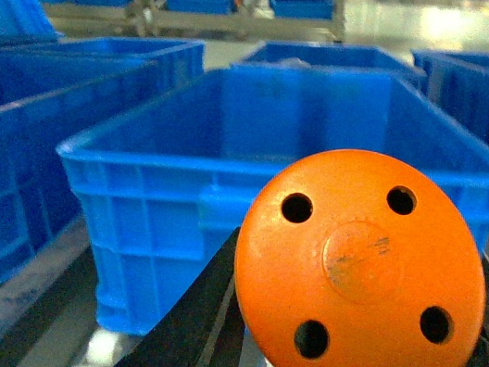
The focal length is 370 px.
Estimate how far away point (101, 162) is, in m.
0.25
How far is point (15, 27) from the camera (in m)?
0.94
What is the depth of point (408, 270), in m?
0.06
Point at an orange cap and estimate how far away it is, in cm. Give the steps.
Pixel: (359, 267)
Edges: (235, 258), (479, 258)
Apparent span = 479 - 235 = 244 px
Actual span ≈ 4.3 cm
Distance = focal length · actual span / apparent span = 370 · 4.3 / 244 = 6.5 cm
